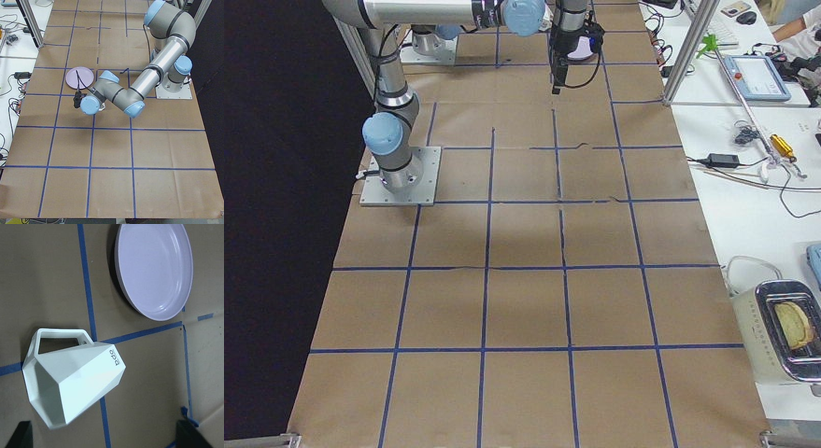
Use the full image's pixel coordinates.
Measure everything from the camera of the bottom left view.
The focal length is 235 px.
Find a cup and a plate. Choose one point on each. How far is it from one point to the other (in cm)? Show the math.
Cup: at (75, 381), depth ~ 24.1 cm
Plate: at (157, 264), depth ~ 41.8 cm
Gap across the image ~ 22.3 cm
Depth gap = 41.8 - 24.1 = 17.7 cm
Total distance = sqrt(gap across the image**2 + depth gap**2) = sqrt(22.3**2 + 17.7**2) = 28.5 cm
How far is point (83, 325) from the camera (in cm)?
33.1
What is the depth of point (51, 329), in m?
0.288
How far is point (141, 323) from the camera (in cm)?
40.5
